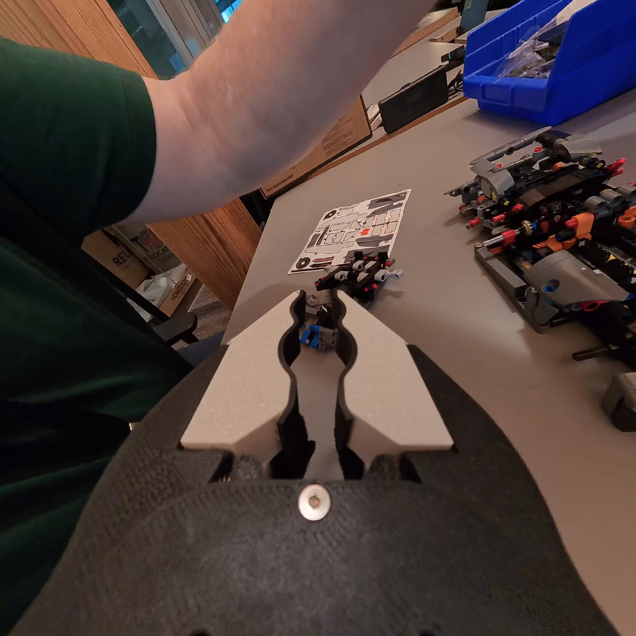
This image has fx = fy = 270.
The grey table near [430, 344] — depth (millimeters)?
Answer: It's roughly 214 mm from the lens.
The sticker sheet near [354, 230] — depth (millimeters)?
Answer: It's roughly 385 mm from the lens.
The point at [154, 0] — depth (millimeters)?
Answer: It's roughly 3067 mm from the lens.
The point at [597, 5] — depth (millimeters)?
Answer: It's roughly 251 mm from the lens.
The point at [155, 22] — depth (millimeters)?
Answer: It's roughly 3349 mm from the lens.
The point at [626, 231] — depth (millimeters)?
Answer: It's roughly 167 mm from the lens.
